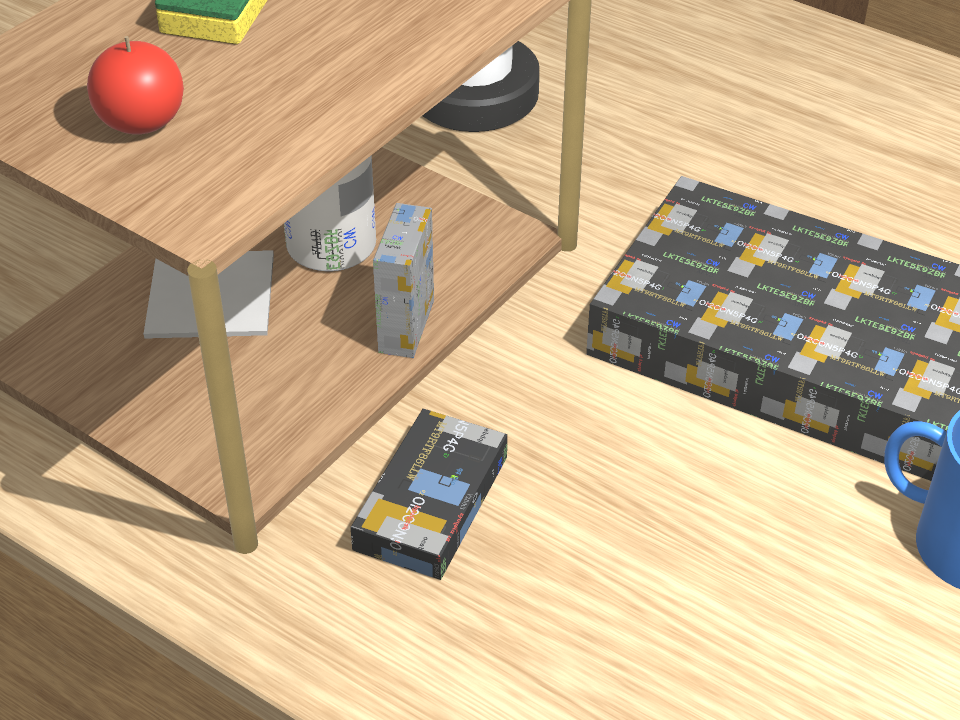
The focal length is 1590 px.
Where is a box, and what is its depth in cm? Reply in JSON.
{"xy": [404, 280], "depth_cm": 116.4}
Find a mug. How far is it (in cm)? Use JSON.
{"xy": [935, 501], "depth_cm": 106.5}
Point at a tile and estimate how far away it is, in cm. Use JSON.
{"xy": [236, 292], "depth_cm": 126.6}
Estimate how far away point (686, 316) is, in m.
1.192
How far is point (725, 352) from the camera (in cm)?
116.7
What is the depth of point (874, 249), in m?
1.247
